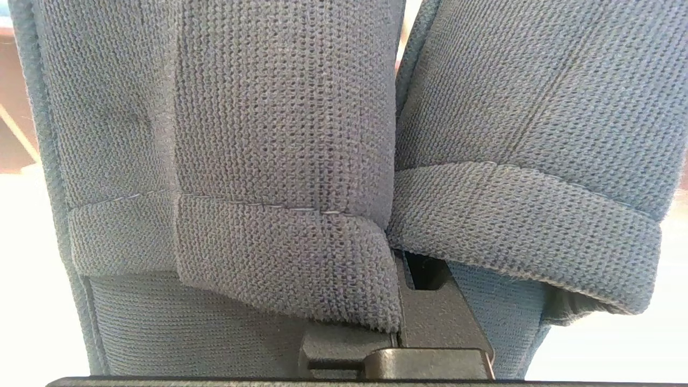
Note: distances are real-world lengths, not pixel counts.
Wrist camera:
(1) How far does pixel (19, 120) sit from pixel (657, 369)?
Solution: around 57.6 in
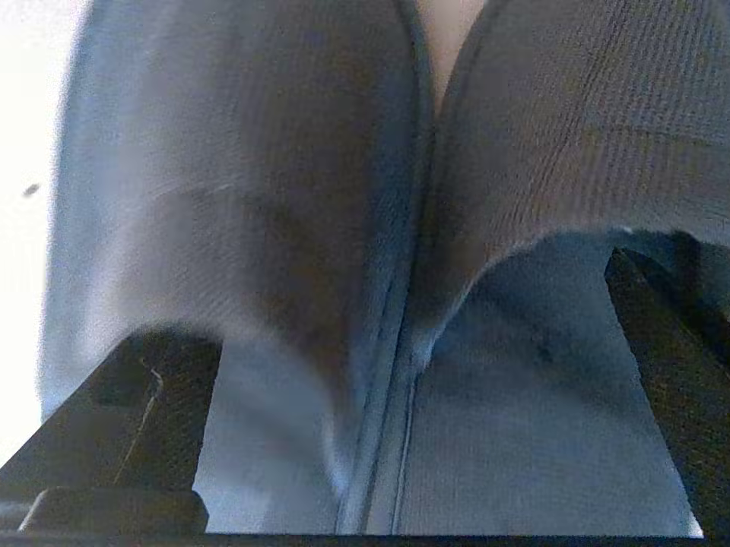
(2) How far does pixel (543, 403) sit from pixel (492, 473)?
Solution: around 1.0 in
